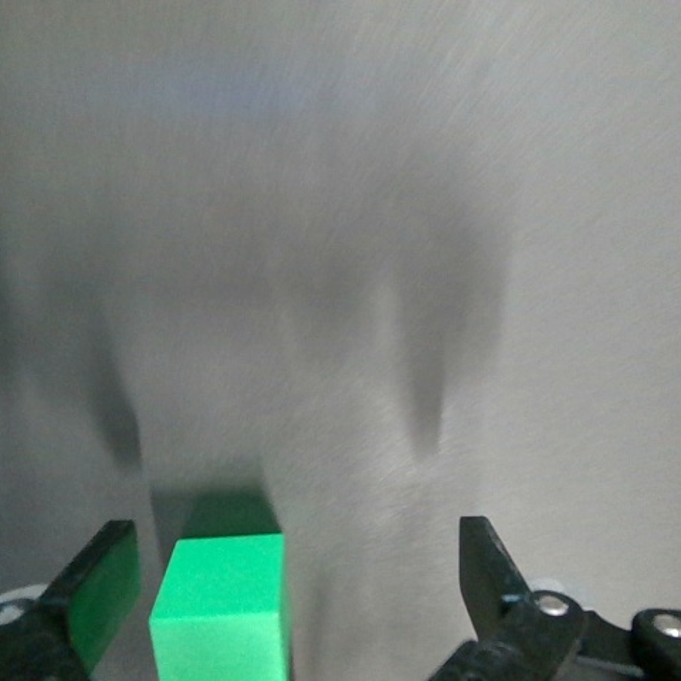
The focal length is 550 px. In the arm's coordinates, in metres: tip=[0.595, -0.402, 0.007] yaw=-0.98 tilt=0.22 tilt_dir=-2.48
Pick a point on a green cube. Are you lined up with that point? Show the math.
Green cube: pixel (219, 616)
Where the gripper would land: (302, 529)
Gap right in the image ≈ -0.019 m
Gap up in the image ≈ 0.002 m
Image right, in the arm's axes = (cos(yaw), sin(yaw)) = (cos(-0.98), sin(-0.98)) = (0.557, -0.830)
Image up, in the arm's axes = (-sin(yaw), cos(yaw)) = (0.830, 0.557)
Move = gap right · image right + gap up · image up = -0.019 · (0.557, -0.830) + 0.002 · (0.830, 0.557) = (-0.009, 0.017) m
Goal = tip + move = (0.595, -0.402) + (-0.009, 0.017) = (0.586, -0.385) m
Distance to move = √((-0.009)² + 0.017²) = 0.019 m
Lined up (within 0.02 m)? 0.019 < 0.02, so yes
